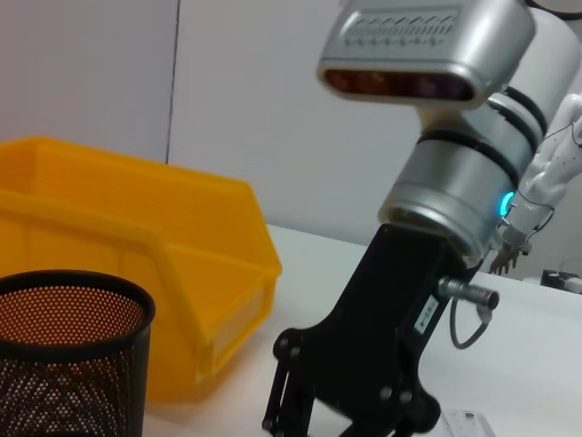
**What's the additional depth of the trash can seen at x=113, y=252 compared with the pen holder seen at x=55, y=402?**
0.108 m.

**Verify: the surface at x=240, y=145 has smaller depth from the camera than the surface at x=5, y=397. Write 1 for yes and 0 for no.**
0

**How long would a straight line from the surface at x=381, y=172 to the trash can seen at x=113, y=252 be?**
0.443 m.

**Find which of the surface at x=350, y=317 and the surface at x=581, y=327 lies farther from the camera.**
The surface at x=581, y=327.

